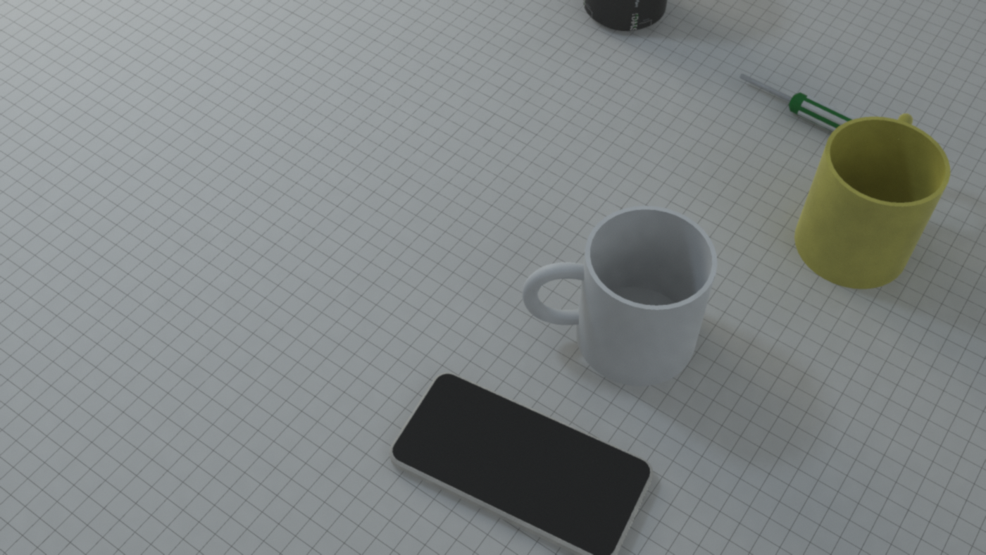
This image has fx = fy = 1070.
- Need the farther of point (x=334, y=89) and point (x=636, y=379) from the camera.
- Point (x=334, y=89).
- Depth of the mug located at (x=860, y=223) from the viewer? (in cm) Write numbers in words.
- Sixty-nine centimetres.
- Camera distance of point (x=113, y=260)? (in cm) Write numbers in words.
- Seventy-five centimetres.
